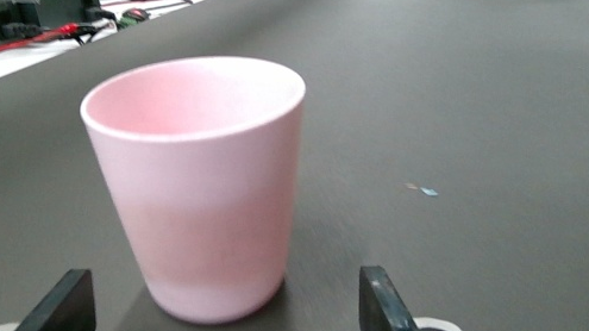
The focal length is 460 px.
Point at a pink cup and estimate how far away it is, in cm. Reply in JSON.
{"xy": [195, 137], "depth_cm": 12.1}
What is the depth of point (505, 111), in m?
0.324
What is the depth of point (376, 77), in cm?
40.3
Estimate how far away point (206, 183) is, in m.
0.130
